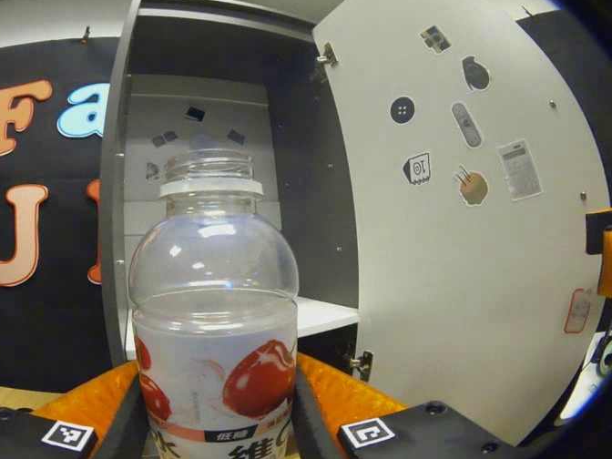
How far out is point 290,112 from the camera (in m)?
0.62

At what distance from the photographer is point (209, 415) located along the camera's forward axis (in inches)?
2.96

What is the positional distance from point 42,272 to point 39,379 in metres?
0.37

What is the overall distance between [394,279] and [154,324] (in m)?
0.34

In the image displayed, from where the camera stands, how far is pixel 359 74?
406mm

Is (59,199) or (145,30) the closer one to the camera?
(145,30)

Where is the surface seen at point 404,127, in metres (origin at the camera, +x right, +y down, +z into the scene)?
(0.140, -0.147, 0.352)

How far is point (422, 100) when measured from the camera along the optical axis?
31.9 centimetres

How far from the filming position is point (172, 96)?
1.925 ft

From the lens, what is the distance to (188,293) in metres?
0.08

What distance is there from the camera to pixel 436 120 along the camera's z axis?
1.007ft

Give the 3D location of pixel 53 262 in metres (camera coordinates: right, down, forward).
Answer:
(-0.599, 0.100, 0.503)

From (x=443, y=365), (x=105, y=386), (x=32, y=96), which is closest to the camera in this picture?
(x=105, y=386)

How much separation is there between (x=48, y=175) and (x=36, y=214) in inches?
4.99

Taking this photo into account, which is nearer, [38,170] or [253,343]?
[253,343]

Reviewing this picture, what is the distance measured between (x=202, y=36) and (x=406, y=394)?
29.56 inches

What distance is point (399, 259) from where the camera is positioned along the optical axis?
0.37m

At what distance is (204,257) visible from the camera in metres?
0.09

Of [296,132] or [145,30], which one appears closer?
[145,30]

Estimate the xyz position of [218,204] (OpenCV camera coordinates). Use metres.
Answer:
(-0.030, -0.010, 0.096)

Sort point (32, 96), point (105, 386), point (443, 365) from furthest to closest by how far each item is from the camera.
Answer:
point (32, 96), point (443, 365), point (105, 386)

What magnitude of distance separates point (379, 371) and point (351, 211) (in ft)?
0.91
